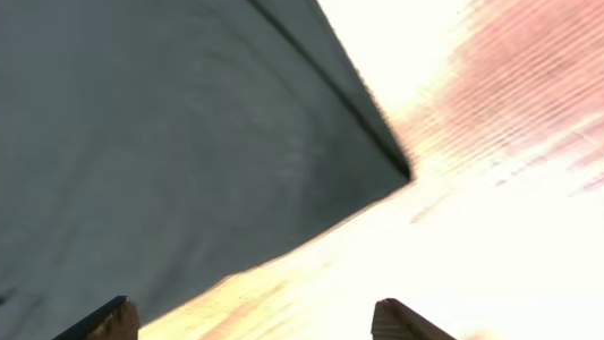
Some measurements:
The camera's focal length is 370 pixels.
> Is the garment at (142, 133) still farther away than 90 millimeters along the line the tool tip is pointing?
Yep.
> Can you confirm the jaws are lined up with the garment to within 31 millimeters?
Nope.
